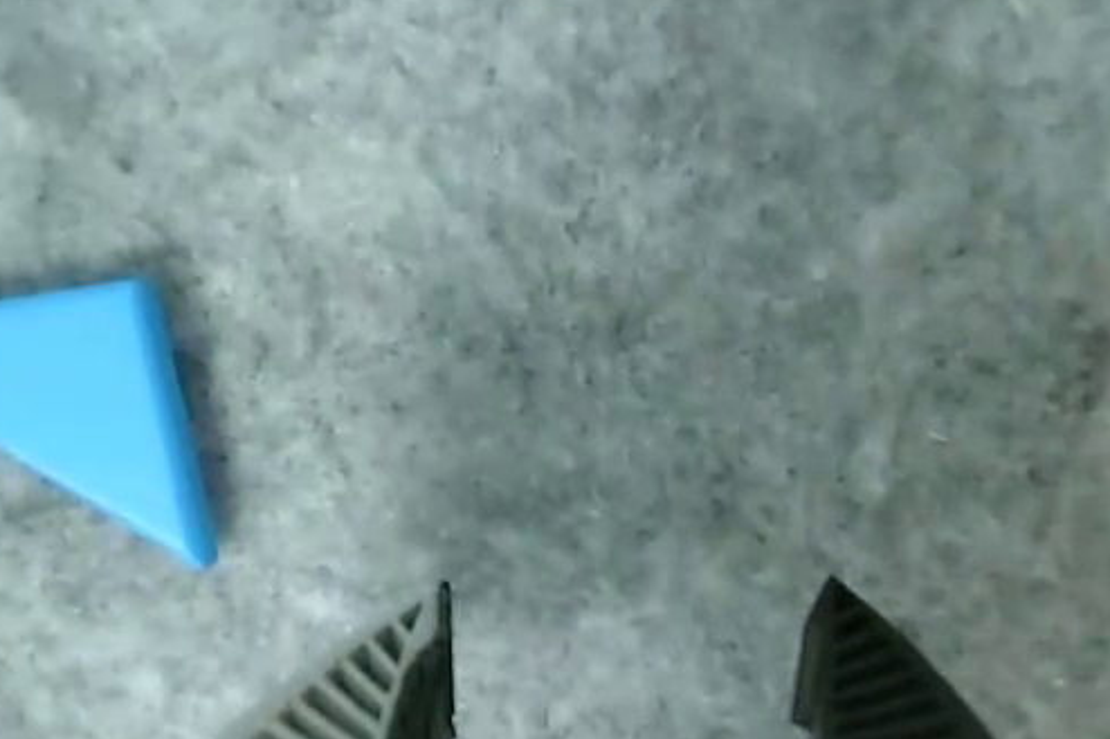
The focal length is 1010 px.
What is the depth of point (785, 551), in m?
0.124
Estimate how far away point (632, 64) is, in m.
0.111
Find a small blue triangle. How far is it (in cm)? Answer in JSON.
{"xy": [55, 376], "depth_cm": 11.1}
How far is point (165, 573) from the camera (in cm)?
12.3
